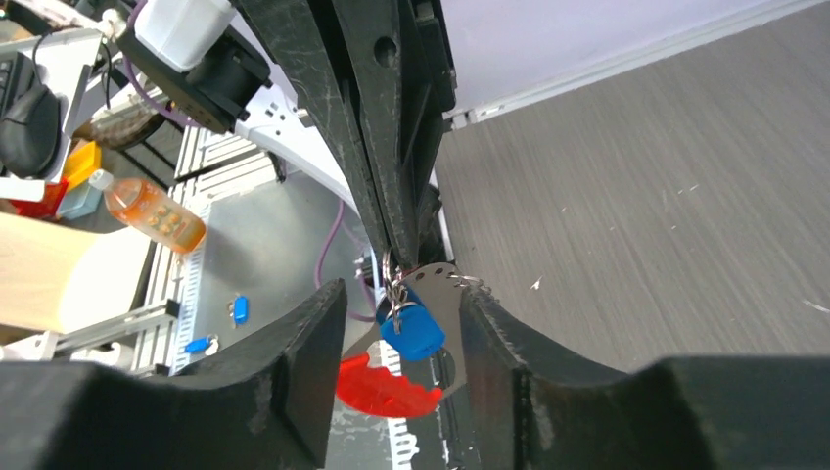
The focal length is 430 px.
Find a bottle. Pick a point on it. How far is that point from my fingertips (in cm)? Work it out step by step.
Where the fingertips would meet: pixel (401, 291), depth ≈ 14.9 cm
Bottle: pixel (139, 205), depth ≈ 69.7 cm
Ahead = object depth − fingertip depth = 69.7 − 14.9 = 54.8 cm
Right of the fingertips ≈ -44.6 cm
Down from the fingertips ≈ -7.6 cm
Straight-line distance = √(ahead² + right² + down²) = √(54.8² + (-44.6)² + (-7.6)²) = 71.1 cm
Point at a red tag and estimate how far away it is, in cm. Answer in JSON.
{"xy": [382, 394], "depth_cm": 21.6}
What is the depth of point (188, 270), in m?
0.80
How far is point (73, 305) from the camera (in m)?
1.43
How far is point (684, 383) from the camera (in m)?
0.03
